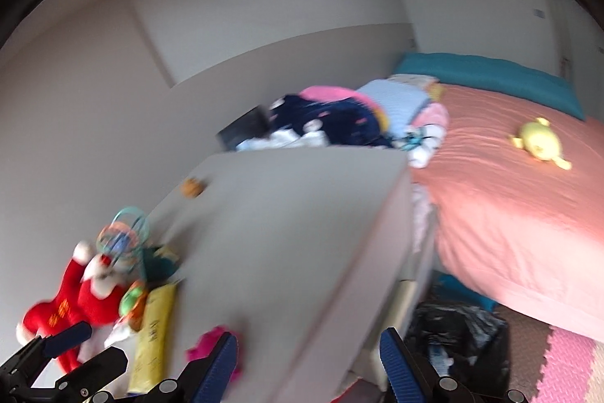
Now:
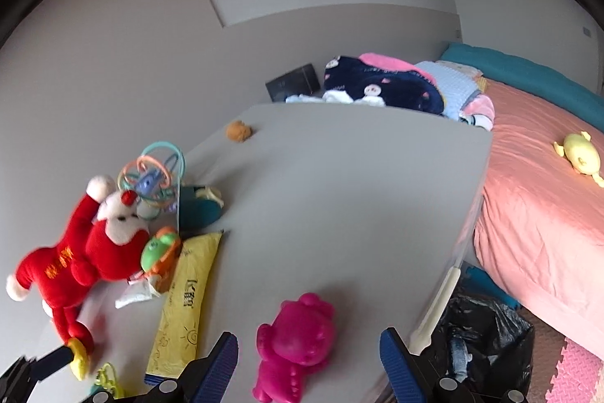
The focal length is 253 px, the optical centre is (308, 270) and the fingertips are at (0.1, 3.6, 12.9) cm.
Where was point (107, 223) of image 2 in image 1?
[92, 280]
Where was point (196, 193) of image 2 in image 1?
[155, 253]
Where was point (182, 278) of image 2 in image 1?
[149, 319]
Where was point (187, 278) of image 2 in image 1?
[153, 319]
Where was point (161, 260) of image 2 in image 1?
[134, 307]
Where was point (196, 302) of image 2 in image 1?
[159, 336]
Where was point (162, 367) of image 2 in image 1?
[138, 385]
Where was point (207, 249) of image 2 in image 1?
[167, 296]
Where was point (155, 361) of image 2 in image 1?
[134, 381]
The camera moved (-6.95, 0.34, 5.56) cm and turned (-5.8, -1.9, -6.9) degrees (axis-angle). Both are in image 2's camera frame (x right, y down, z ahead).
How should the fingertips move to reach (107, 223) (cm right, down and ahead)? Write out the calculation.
Same point in image 1: (92, 280)
Lens distortion: too large to triangulate
Depth ≈ 19.4 cm
Right of the camera ≈ -20.5 cm
Down from the camera ≈ -4.8 cm
From the fingertips = (right, down, depth) - fingertips = (-20.5, -4.8, 19.4) - (0.1, 3.6, 12.9) = (-20.6, -8.4, 6.5) cm
Between the fingers? no
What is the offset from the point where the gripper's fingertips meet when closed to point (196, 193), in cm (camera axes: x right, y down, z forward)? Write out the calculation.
Same point in image 1: (155, 253)
Lens distortion: too large to triangulate
Depth ≈ 23.9 cm
Right of the camera ≈ -11.8 cm
Down from the camera ≈ -8.1 cm
From the fingertips = (right, down, depth) - fingertips = (-11.8, -8.1, 23.9) - (0.1, 3.6, 12.9) = (-11.9, -11.7, 11.0) cm
Between the fingers? no
